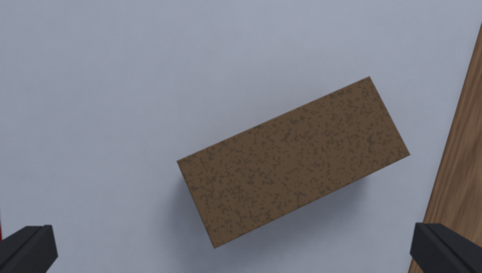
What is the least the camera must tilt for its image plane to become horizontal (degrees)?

9

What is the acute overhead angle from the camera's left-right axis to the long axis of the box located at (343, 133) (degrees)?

24

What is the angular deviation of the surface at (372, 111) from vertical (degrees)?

90

